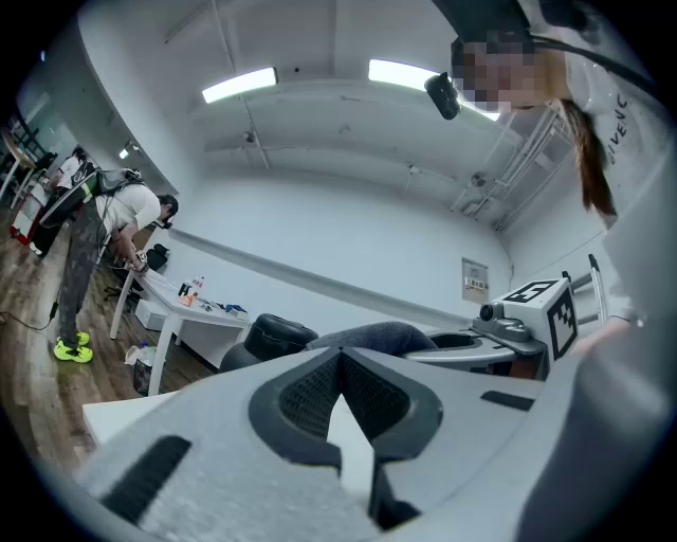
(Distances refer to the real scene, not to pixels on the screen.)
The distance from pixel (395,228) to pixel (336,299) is one hundred fifteen centimetres.
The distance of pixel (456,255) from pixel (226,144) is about four hundred thirty-eight centimetres.
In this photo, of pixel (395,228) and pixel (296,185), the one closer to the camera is pixel (395,228).
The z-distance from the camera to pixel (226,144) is two hundred twenty-six centimetres.
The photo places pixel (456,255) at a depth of one hundred eighty-one centimetres.
